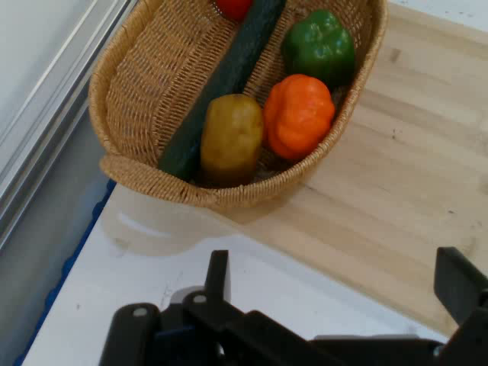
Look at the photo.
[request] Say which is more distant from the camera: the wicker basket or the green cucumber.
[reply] The wicker basket
